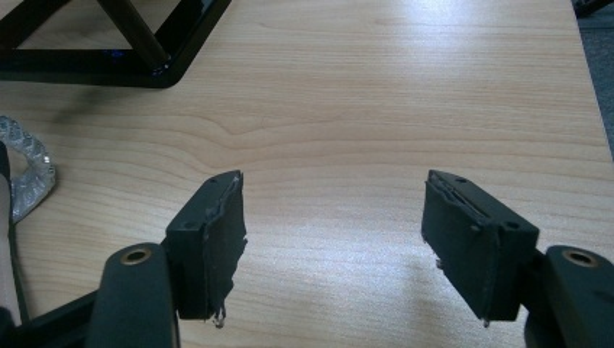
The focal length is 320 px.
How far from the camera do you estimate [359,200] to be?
0.156 meters

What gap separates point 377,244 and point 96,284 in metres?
0.144

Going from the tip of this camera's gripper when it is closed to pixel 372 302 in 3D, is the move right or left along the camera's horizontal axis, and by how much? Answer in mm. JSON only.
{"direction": "right", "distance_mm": 19}

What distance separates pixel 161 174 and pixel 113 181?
0.033 metres

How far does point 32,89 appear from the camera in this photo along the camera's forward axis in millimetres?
274

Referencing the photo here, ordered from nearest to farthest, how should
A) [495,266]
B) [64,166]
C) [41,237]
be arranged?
[495,266] < [41,237] < [64,166]

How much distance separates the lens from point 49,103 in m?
0.256

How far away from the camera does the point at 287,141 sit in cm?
18.4

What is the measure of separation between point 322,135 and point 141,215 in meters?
0.112

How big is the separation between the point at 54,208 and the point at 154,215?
7.4cm

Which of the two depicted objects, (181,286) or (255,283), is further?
(255,283)

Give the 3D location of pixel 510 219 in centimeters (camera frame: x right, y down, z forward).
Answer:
(4.4, 1.0, 6.7)

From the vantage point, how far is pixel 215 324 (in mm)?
139

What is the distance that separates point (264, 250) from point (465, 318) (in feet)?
0.296

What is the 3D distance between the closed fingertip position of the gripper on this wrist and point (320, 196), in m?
0.050

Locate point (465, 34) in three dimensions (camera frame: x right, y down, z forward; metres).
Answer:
(0.101, -0.089, 0.199)

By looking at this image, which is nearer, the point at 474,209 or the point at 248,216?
the point at 474,209

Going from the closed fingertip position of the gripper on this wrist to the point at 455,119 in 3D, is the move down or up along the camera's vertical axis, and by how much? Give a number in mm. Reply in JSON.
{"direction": "up", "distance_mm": 36}

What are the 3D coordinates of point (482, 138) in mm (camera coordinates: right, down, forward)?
(90, -18, 160)

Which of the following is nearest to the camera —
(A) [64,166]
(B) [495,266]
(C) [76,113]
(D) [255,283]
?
(B) [495,266]

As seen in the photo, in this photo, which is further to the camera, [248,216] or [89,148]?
[89,148]

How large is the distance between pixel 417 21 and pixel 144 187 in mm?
209

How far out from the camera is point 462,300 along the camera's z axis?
125 millimetres

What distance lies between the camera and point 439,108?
0.573 feet

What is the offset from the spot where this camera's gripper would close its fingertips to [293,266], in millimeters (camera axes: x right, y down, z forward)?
(-15, 36, 34)

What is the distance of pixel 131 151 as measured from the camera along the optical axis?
20.6 centimetres

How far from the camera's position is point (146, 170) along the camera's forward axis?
19.4 centimetres
